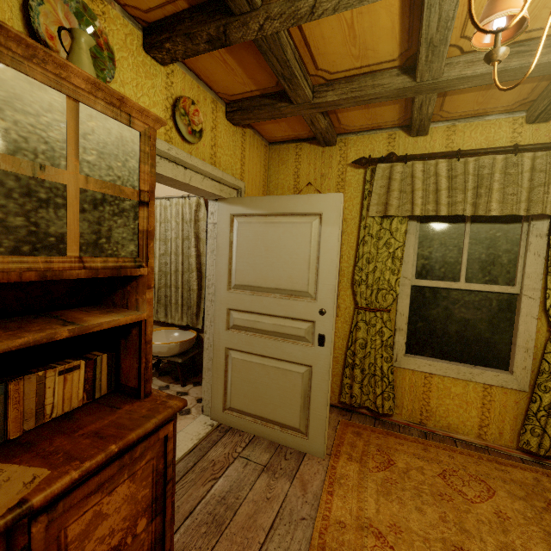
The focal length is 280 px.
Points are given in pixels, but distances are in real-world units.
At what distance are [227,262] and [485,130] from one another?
2509 millimetres

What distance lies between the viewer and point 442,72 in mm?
1710

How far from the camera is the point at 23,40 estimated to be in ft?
2.47

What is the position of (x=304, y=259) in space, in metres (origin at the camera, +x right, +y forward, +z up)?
(0.23, 2.19, 0.13)

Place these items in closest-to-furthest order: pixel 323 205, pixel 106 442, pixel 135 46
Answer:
pixel 106 442 → pixel 135 46 → pixel 323 205

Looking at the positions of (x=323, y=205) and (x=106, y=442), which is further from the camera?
(x=323, y=205)

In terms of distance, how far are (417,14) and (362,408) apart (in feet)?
10.3

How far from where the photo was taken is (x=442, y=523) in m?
1.73

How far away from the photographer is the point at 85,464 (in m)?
0.87

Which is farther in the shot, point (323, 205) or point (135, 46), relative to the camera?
point (323, 205)

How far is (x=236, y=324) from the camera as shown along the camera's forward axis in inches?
97.5

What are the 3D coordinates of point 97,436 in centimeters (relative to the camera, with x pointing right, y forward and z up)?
(-64, 99, -58)

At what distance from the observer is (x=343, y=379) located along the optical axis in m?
2.98

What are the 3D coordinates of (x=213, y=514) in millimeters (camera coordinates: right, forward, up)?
(-391, 1728, -1498)

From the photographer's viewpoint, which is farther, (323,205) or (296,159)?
(296,159)

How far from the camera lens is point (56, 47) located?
122 centimetres

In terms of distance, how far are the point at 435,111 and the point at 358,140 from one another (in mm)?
685

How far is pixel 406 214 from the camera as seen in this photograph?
2496 millimetres

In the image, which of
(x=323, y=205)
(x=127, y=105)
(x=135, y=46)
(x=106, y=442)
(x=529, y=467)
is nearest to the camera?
(x=106, y=442)

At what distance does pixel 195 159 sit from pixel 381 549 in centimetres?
270

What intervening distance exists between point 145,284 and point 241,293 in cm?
125

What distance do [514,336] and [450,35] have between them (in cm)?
235

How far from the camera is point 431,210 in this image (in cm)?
242
